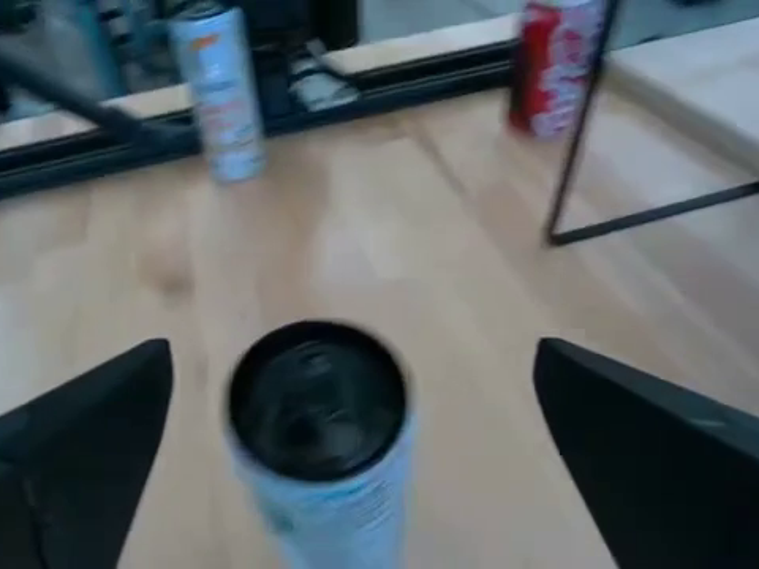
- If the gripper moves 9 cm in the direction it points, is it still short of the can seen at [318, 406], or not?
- no
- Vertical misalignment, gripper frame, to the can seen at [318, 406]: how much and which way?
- 3.3 cm down
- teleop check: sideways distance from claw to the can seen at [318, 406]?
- 0.7 cm to the left
